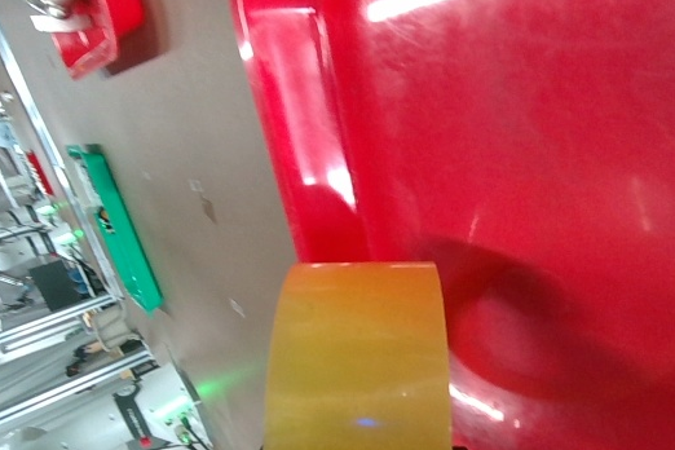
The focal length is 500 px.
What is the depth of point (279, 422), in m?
0.130
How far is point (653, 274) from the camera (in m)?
0.136
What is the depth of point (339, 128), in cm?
22.7
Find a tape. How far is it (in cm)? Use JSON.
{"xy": [357, 367], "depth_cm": 13.2}
